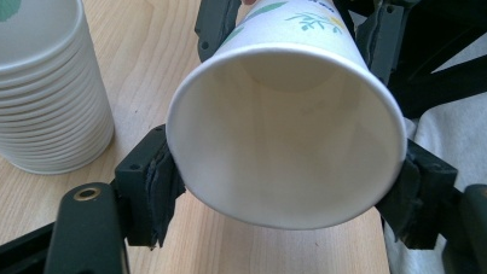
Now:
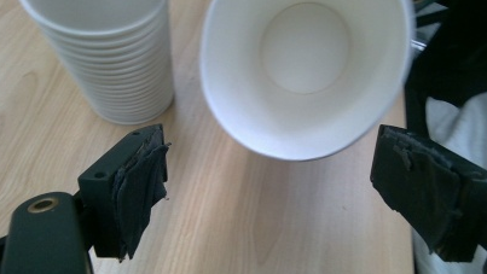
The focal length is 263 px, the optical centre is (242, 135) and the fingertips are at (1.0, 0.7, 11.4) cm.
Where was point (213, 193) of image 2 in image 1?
[165, 248]
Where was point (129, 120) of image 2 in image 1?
[56, 168]
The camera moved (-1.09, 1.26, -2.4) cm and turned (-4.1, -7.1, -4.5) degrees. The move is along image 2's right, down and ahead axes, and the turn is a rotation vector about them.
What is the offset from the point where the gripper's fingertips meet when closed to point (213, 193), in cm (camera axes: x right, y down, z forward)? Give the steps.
In image 1: (165, 248)
Lens distortion: small
Without the rotation = (165, 248) rotated by (4.1, 7.1, 4.5) degrees = (193, 219)
Disparity in y = 219 - 193 = 26 px
Pixels from centre = 219 - 135 = 84 px
Depth = (focal length × move down - pixels from centre × move ahead) / disparity = (263 × 1.26 - 84 × (-2.4)) / 26 = (331.38 - (-201.6)) / 26 = 532.98 / 26 = 20.5 cm
Right of the camera = (x - centre x) × depth / focal length = (213 - 242) × 20.5 / 263 = -2.3 cm
Down from the camera = (y - centre y) × depth / focal length = (193 - 135) × 20.5 / 263 = 4.5 cm
From the fingertips = (right, down, depth) - fingertips = (-2.3, 4.5, 20.5) - (1.0, 0.7, 11.4) = (-3.3, 3.8, 9.1) cm
Would the fingertips close on that exact spot? no
